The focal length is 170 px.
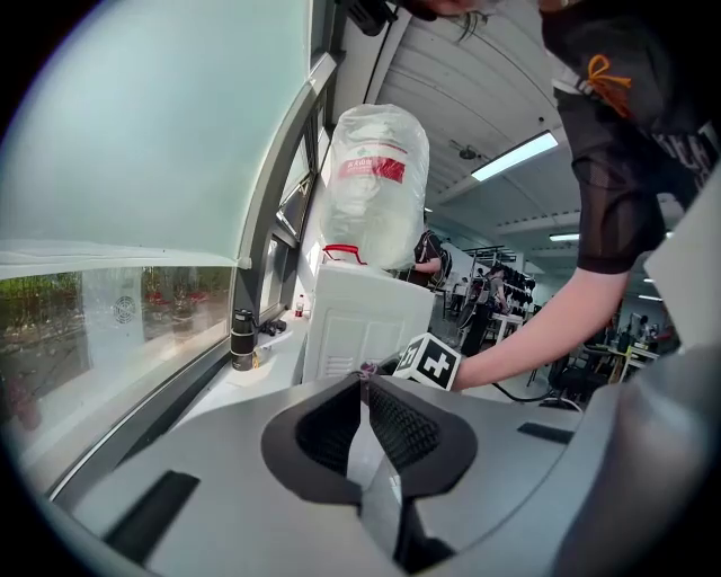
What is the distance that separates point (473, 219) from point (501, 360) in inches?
169.73

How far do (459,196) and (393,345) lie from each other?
3.611 meters

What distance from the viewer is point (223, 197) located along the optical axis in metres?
0.486

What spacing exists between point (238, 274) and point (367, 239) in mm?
686

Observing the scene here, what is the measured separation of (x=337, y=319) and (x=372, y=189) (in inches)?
11.49

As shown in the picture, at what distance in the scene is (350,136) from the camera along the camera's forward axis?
0.360 m

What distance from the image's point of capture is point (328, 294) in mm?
319

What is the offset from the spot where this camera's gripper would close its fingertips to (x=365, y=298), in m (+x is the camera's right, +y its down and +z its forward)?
(-0.002, -0.040, 0.227)

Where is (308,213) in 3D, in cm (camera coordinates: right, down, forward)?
(-56.3, -80.9, 163.0)

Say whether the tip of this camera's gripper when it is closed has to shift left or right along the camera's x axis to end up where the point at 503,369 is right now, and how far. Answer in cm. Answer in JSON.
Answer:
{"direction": "right", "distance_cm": 19.9}

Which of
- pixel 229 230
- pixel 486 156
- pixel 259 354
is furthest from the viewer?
pixel 486 156

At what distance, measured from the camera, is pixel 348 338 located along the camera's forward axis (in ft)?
1.117

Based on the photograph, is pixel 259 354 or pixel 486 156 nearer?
pixel 259 354

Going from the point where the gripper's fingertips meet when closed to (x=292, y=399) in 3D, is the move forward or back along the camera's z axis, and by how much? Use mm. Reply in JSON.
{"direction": "back", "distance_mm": 37}

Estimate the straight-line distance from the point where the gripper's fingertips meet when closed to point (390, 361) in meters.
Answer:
0.249

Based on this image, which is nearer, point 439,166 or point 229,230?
point 229,230

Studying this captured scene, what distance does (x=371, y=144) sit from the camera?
1.125ft

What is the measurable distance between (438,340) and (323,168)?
2.050 metres

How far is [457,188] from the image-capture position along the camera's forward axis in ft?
8.148

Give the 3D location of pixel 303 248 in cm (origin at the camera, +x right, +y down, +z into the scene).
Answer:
(-60.1, -44.1, 166.0)

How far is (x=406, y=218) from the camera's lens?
0.382m

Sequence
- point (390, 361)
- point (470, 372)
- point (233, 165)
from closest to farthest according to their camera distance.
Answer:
point (470, 372) < point (390, 361) < point (233, 165)

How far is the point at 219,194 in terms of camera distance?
1.492 ft

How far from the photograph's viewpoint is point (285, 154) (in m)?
0.690

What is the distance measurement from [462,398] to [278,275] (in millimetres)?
1779

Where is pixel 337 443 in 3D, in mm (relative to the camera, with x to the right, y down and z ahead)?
(-14, 85, 76)

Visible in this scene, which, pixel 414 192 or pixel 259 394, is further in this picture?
pixel 259 394
